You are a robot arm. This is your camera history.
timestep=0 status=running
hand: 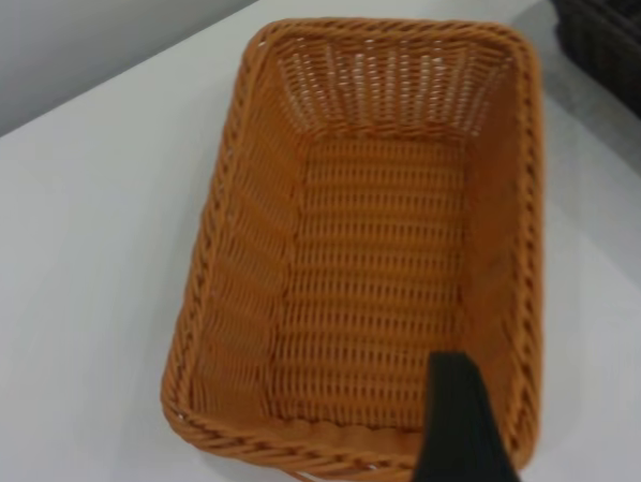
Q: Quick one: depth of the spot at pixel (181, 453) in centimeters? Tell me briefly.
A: Close to 44.3 centimeters.
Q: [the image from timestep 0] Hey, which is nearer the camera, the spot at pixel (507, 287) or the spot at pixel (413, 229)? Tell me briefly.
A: It looks like the spot at pixel (507, 287) is nearer.
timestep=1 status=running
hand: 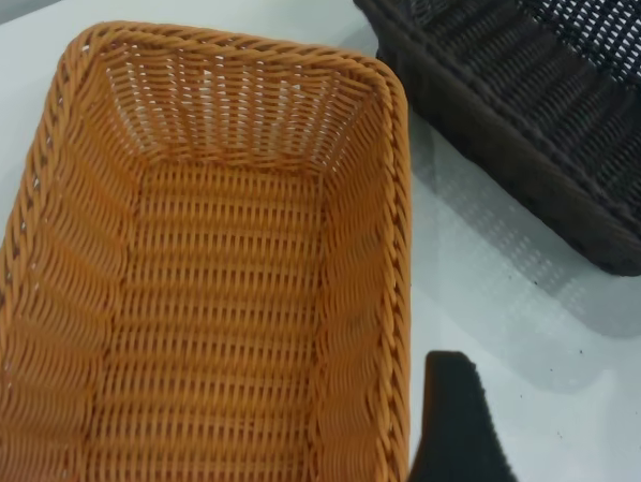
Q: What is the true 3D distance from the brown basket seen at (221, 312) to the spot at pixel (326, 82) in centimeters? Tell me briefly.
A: 15.6 centimeters or so.
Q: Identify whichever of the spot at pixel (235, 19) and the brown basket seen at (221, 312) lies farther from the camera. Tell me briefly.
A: That would be the spot at pixel (235, 19).
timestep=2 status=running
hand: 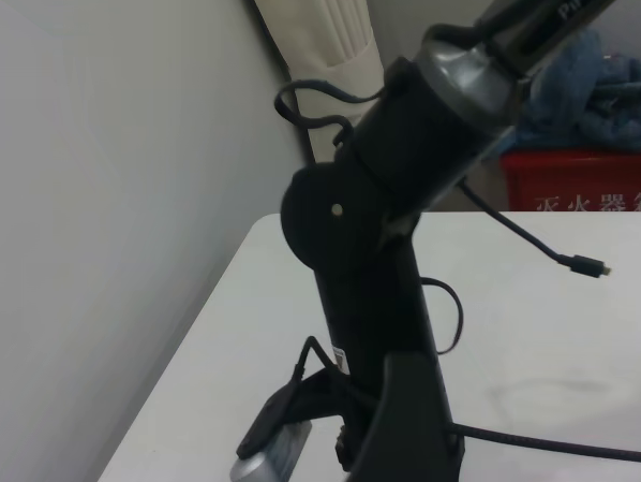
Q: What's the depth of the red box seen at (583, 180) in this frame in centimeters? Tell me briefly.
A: It's roughly 144.7 centimeters from the lens.
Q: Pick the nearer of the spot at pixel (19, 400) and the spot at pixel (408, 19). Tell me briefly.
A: The spot at pixel (19, 400).
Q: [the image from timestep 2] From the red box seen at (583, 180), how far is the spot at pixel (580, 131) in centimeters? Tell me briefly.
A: Looks like 12.1 centimeters.
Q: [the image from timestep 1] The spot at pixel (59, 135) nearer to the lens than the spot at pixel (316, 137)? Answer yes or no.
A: Yes
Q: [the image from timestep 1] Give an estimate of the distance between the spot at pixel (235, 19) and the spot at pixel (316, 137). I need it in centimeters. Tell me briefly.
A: About 15.8 centimeters apart.
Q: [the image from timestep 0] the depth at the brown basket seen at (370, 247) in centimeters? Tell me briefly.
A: It's 47.4 centimeters away.
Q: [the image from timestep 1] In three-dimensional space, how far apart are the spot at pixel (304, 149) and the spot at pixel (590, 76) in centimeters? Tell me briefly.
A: Around 25.7 centimeters, point to point.
